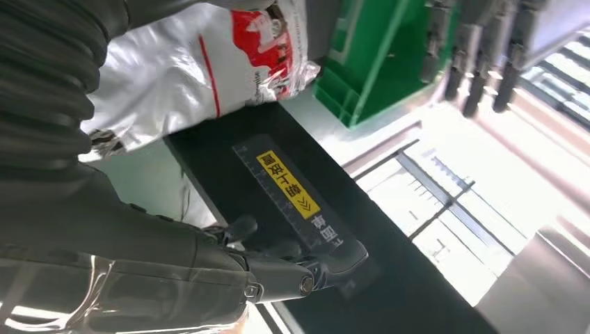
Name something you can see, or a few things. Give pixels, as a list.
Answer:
- bag [201, 62]
- basket [376, 62]

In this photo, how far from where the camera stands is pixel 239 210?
28.6 cm

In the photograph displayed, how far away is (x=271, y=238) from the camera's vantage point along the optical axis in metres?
0.272

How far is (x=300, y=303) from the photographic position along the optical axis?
24.1 cm
